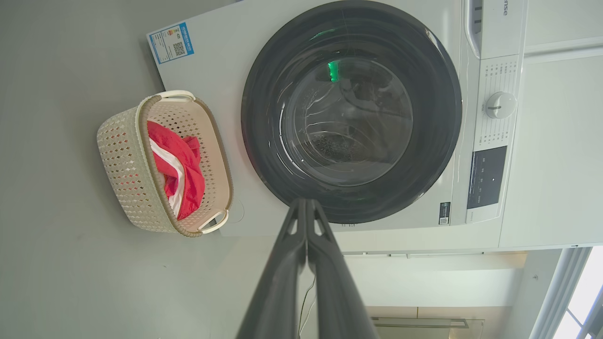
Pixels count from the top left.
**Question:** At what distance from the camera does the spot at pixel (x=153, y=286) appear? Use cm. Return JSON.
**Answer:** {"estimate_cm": 48.3}

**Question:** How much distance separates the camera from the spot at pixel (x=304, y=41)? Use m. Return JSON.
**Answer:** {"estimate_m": 0.446}

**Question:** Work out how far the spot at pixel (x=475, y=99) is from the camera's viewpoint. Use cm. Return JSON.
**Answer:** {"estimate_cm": 41.7}

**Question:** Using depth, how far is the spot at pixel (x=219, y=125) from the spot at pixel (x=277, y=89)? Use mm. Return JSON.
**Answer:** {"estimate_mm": 169}

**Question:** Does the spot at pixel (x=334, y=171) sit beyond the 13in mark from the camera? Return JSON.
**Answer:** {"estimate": true}

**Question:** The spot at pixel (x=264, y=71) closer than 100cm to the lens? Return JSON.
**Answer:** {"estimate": true}

